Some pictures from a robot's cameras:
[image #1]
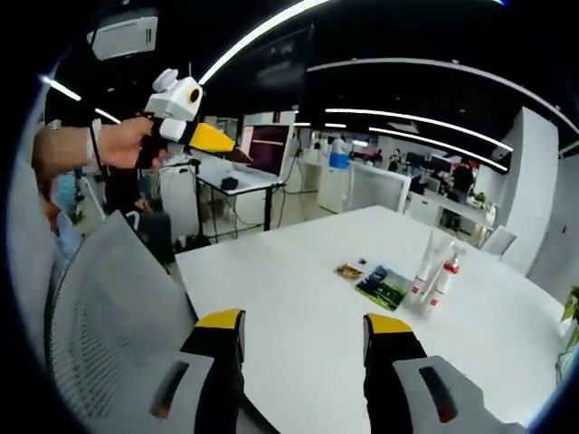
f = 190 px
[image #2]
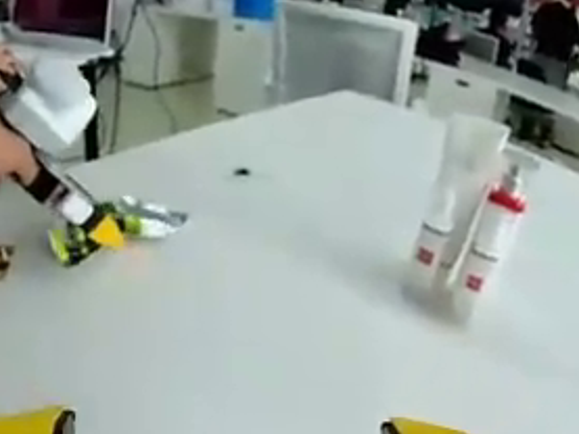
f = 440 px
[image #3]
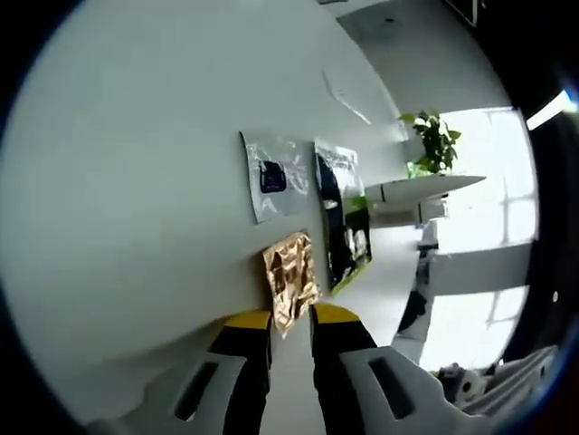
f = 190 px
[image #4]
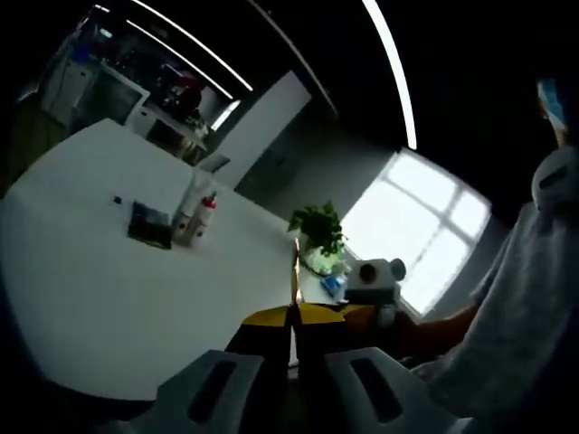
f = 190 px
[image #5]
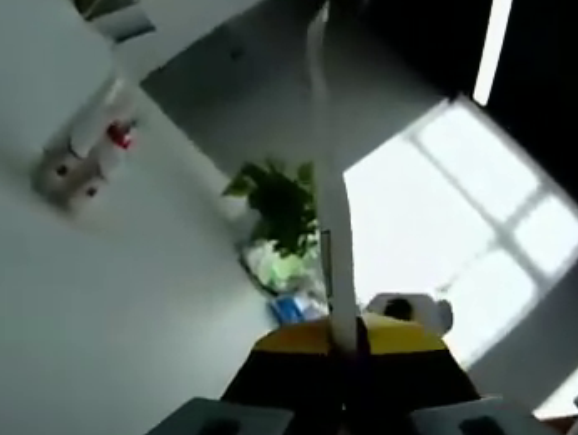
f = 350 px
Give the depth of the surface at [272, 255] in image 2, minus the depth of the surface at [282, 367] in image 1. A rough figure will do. 23 centimetres
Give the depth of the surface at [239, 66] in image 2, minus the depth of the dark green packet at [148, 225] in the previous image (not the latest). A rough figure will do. 260 centimetres
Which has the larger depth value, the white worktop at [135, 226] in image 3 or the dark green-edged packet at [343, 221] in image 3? the dark green-edged packet
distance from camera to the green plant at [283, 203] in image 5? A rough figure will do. about 126 centimetres
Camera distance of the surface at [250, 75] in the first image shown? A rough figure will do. about 67 centimetres
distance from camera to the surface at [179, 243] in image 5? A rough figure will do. about 76 centimetres
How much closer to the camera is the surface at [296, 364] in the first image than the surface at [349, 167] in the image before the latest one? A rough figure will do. 270 centimetres
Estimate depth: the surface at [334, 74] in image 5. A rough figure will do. about 309 centimetres
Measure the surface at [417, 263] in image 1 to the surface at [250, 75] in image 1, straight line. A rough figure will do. about 106 centimetres
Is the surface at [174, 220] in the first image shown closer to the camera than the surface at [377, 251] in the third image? no
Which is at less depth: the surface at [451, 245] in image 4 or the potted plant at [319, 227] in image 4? the potted plant at [319, 227] in image 4
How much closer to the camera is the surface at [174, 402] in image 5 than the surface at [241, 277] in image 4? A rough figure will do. 14 centimetres
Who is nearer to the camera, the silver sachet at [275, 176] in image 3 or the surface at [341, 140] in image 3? the silver sachet at [275, 176] in image 3
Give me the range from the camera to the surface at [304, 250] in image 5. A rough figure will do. about 126 centimetres
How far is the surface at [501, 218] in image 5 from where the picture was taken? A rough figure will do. about 238 centimetres
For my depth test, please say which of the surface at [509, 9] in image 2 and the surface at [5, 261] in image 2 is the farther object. the surface at [509, 9] in image 2
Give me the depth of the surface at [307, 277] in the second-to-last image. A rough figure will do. about 92 centimetres
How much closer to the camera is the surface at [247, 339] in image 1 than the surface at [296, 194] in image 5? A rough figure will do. 100 centimetres
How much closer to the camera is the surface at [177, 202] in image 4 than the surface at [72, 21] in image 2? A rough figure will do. 11 centimetres
